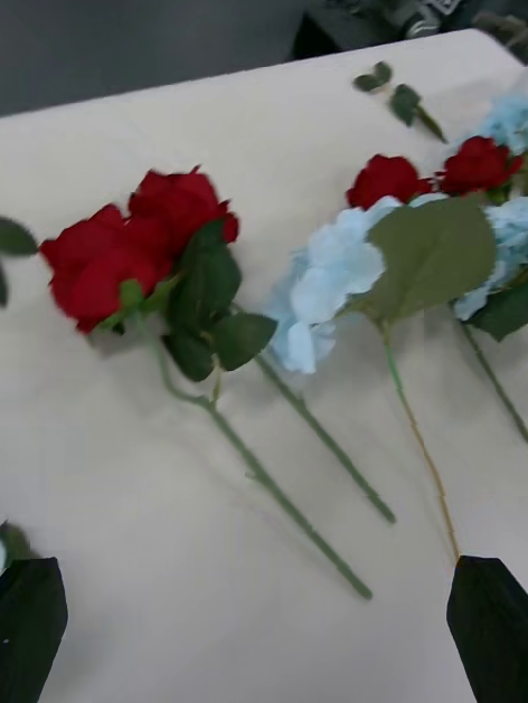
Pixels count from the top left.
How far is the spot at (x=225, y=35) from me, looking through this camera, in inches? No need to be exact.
About 83 inches.
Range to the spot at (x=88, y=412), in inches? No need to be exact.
Looks like 11 inches.
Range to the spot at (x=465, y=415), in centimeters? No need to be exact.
I'd estimate 40 centimeters.
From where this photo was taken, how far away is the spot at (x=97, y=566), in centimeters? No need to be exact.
That's 25 centimeters.
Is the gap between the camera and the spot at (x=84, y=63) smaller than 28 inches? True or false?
false
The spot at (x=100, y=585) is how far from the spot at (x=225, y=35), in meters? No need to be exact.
Approximately 2.49 meters.
